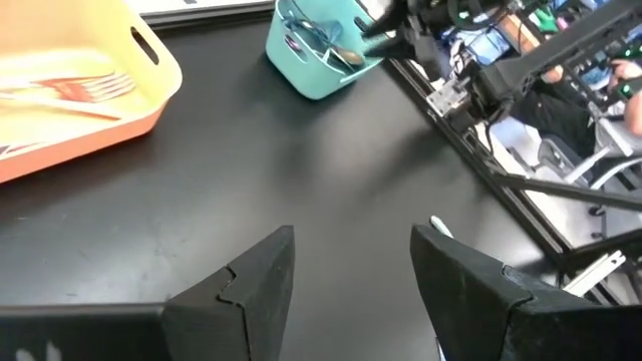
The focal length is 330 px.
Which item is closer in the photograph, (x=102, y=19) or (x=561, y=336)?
(x=561, y=336)

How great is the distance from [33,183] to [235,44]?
31.1 centimetres

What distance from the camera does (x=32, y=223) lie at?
10.18 inches

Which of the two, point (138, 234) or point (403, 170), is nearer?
point (138, 234)

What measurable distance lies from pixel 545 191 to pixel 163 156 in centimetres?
65.7

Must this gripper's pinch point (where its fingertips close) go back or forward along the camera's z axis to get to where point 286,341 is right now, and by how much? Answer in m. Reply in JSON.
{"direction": "forward", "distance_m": 0.205}

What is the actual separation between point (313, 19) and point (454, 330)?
22.34 inches

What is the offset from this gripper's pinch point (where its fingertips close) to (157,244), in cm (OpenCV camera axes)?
(-16.4, 3.7, 18.9)

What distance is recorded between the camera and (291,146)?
0.44m

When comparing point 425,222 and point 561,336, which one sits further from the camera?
point 425,222

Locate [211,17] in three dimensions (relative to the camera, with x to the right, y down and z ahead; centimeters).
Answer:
(-16.0, -23.6, 45.8)

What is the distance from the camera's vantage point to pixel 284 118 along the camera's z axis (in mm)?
455

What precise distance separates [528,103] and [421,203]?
7.346 ft

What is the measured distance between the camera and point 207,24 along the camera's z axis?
0.46 m

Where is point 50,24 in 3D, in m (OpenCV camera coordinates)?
(-0.254, -0.148, 0.299)

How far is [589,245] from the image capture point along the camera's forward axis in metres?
0.63

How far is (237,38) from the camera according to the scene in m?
0.48

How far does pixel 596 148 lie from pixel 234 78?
93.13 inches

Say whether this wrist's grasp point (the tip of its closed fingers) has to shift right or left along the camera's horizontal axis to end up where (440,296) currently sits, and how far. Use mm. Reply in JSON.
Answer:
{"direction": "right", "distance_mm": 21}

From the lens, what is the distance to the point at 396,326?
38.8cm

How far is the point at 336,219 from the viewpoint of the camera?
1.373 feet

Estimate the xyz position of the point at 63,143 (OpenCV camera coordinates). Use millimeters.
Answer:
(-205, -32, 253)

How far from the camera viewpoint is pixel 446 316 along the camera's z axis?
8.2 cm

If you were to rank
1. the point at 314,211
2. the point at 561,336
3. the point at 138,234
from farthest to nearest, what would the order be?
1. the point at 314,211
2. the point at 138,234
3. the point at 561,336

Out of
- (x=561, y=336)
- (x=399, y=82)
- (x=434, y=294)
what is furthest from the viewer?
(x=399, y=82)

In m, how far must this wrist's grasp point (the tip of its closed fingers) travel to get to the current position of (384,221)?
0.36

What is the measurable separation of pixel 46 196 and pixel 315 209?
0.26 metres
